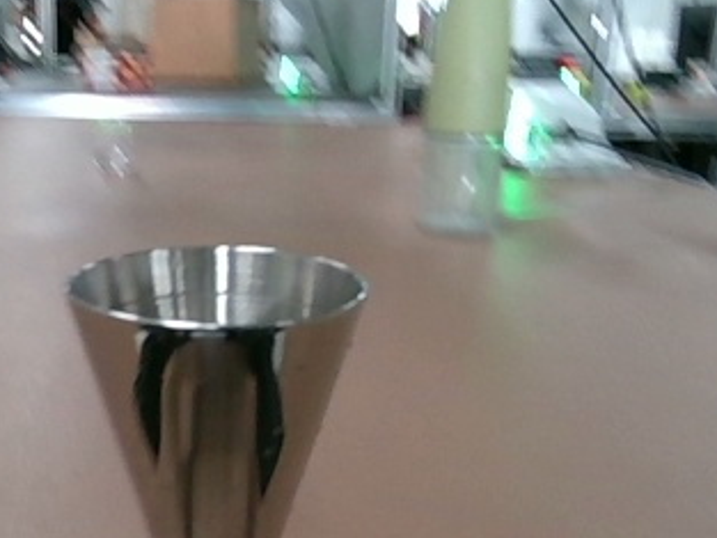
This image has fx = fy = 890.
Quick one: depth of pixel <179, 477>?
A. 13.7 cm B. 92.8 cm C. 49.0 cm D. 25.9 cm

A.

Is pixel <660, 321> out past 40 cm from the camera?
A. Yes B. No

A.

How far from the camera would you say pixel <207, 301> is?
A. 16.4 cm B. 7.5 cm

A.

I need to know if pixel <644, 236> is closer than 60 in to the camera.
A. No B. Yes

B.

